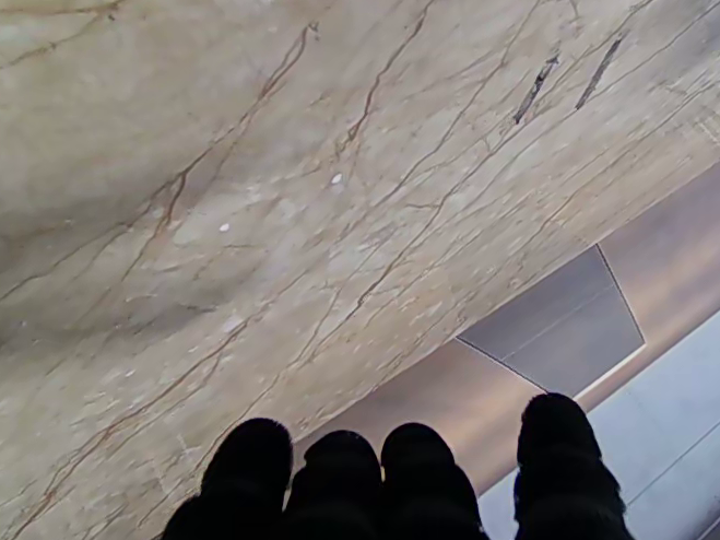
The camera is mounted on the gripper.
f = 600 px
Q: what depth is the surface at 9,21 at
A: 5.2 inches
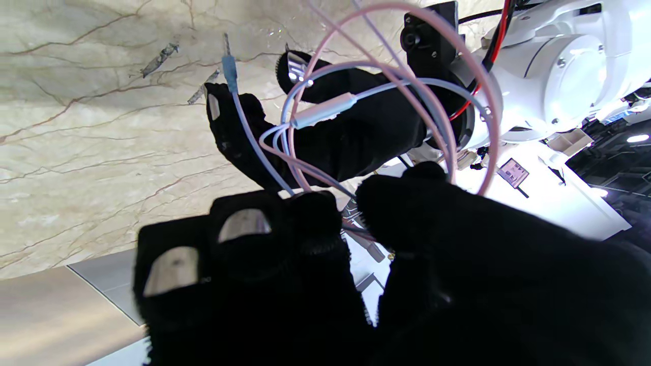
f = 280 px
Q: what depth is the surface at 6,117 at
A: 8.0 inches
